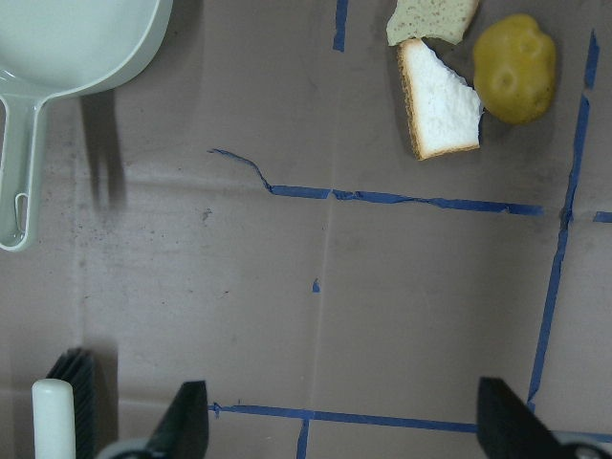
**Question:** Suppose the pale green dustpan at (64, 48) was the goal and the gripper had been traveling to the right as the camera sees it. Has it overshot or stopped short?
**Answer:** Overshot.

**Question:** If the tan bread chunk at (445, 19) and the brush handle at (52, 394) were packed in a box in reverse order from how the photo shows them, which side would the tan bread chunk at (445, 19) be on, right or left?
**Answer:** Left.

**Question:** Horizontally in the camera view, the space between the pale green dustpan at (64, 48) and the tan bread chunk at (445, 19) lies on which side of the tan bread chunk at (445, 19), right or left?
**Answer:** Left.

